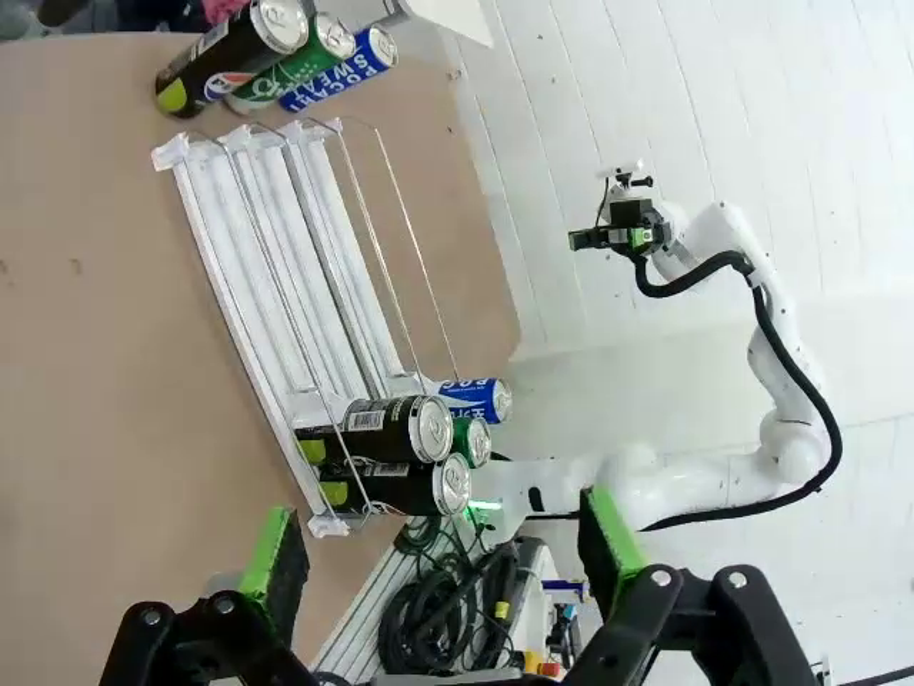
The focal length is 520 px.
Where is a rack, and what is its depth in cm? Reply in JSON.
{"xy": [274, 235], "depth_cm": 46.1}
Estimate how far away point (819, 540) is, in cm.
200.1
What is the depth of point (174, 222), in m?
0.368
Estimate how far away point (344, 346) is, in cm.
53.9
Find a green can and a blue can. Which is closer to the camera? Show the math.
Green can: pixel (471, 443), depth ≈ 47.8 cm
Blue can: pixel (483, 399), depth ≈ 54.5 cm
Compare the depths: 47.8 < 54.5
Answer: green can
